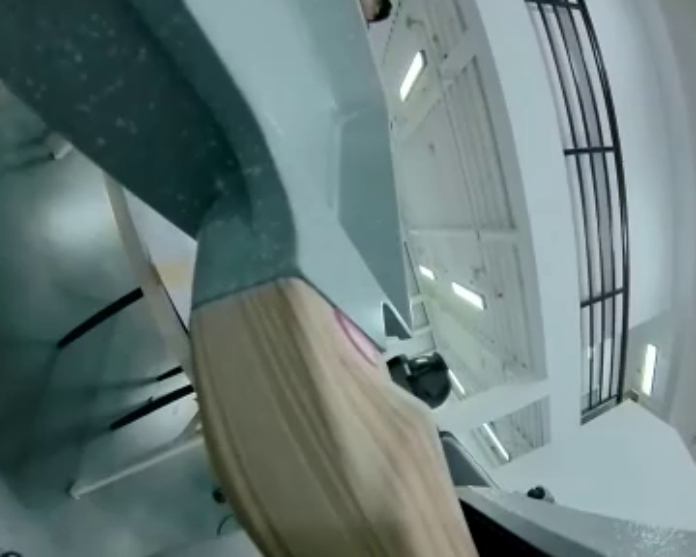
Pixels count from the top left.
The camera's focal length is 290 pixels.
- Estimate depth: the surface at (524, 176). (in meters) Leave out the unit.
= 2.01
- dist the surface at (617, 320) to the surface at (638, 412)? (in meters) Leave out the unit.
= 1.24
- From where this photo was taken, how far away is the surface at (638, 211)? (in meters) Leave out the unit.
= 2.17
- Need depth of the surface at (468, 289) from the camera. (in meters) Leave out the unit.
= 3.87
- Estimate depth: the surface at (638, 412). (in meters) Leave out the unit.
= 2.03
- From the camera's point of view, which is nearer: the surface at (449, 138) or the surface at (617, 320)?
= surface at (617, 320)
